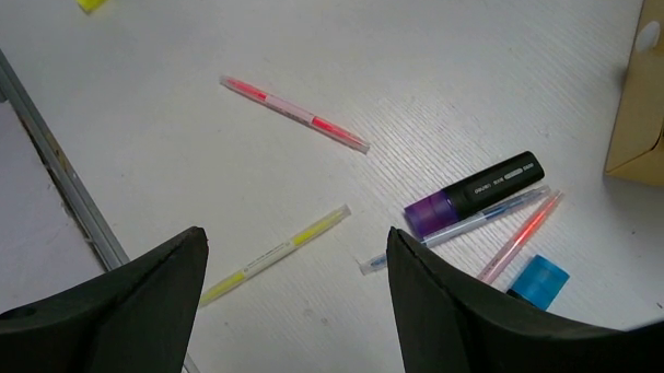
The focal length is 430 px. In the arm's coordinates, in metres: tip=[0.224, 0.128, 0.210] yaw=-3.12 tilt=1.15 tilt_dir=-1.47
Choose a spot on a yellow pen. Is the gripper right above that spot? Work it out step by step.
Yellow pen: at (341, 212)
Where the gripper would land: (352, 275)
Offset right in the picture: about -0.008 m
Offset up in the picture: about 0.050 m
Picture right, in the arm's axes = (cos(yaw), sin(yaw)) = (cos(-3.12), sin(-3.12)) = (-1.000, -0.022)
Picture up, in the arm's axes = (-sin(yaw), cos(yaw)) = (0.022, -1.000)
Move = offset right * picture right + offset up * picture up = -0.008 * (-1.000, -0.022) + 0.050 * (0.022, -1.000) = (0.009, -0.050) m
Goal = tip + move = (0.224, 0.128) + (0.009, -0.050) = (0.233, 0.078) m
Distance to move = sqrt(0.009^2 + (-0.050)^2) = 0.051 m
Lined up (within 0.02 m)? 0.051 >= 0.02, so no
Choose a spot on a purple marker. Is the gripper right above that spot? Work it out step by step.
Purple marker: at (461, 200)
Where the gripper would land: (352, 275)
Offset right in the picture: about 0.083 m
Offset up in the picture: about 0.053 m
Picture right, in the arm's axes = (cos(yaw), sin(yaw)) = (cos(-3.12), sin(-3.12)) = (-1.000, -0.022)
Picture up, in the arm's axes = (-sin(yaw), cos(yaw)) = (0.022, -1.000)
Move = offset right * picture right + offset up * picture up = 0.083 * (-1.000, -0.022) + 0.053 * (0.022, -1.000) = (-0.082, -0.055) m
Goal = tip + move = (0.224, 0.128) + (-0.082, -0.055) = (0.142, 0.073) m
Distance to move = sqrt((-0.082)^2 + (-0.055)^2) = 0.099 m
Lined up (within 0.02 m)? 0.099 >= 0.02, so no
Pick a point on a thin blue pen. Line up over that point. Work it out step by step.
Thin blue pen: at (519, 201)
Where the gripper would land: (352, 275)
Offset right in the picture: about 0.127 m
Offset up in the picture: about 0.053 m
Picture right, in the arm's axes = (cos(yaw), sin(yaw)) = (cos(-3.12), sin(-3.12)) = (-1.000, -0.022)
Picture up, in the arm's axes = (-sin(yaw), cos(yaw)) = (0.022, -1.000)
Move = offset right * picture right + offset up * picture up = 0.127 * (-1.000, -0.022) + 0.053 * (0.022, -1.000) = (-0.126, -0.056) m
Goal = tip + move = (0.224, 0.128) + (-0.126, -0.056) = (0.098, 0.072) m
Distance to move = sqrt((-0.126)^2 + (-0.056)^2) = 0.138 m
Lined up to begin with (within 0.02 m)? 0.138 >= 0.02, so no
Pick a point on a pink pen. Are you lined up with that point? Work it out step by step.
Pink pen: at (240, 86)
Where the gripper would land: (352, 275)
Offset right in the picture: about -0.099 m
Offset up in the picture: about 0.170 m
Picture right, in the arm's axes = (cos(yaw), sin(yaw)) = (cos(-3.12), sin(-3.12)) = (-1.000, -0.022)
Picture up, in the arm's axes = (-sin(yaw), cos(yaw)) = (0.022, -1.000)
Move = offset right * picture right + offset up * picture up = -0.099 * (-1.000, -0.022) + 0.170 * (0.022, -1.000) = (0.103, -0.168) m
Goal = tip + move = (0.224, 0.128) + (0.103, -0.168) = (0.327, -0.040) m
Distance to move = sqrt(0.103^2 + (-0.168)^2) = 0.197 m
Lined up (within 0.02 m)? 0.197 >= 0.02, so no
